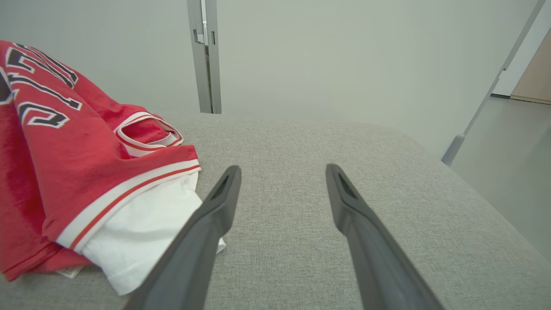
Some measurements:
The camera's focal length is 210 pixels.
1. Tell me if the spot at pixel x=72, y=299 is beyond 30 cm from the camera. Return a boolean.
False
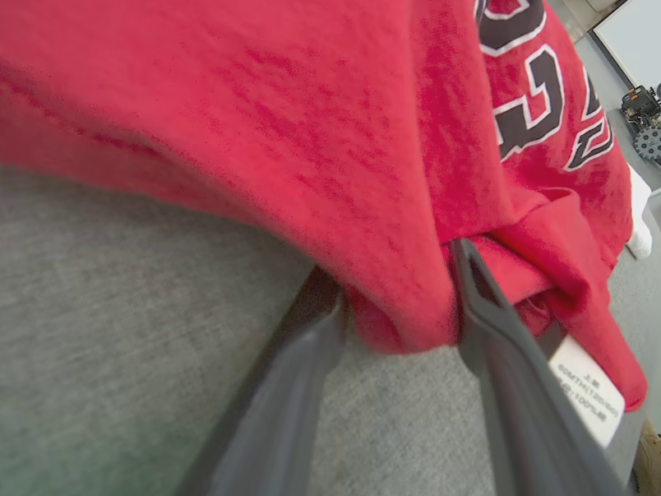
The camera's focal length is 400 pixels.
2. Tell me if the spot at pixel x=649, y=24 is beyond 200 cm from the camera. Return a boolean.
True
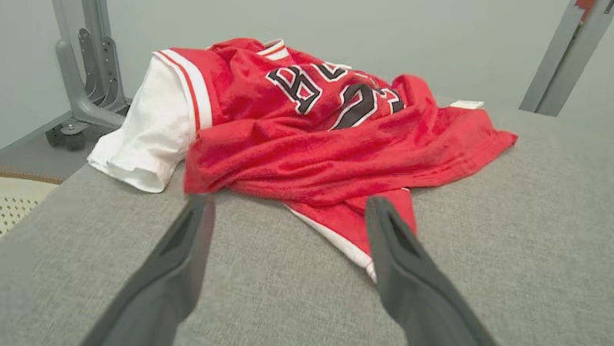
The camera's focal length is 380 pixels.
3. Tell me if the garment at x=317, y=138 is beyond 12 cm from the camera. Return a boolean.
True
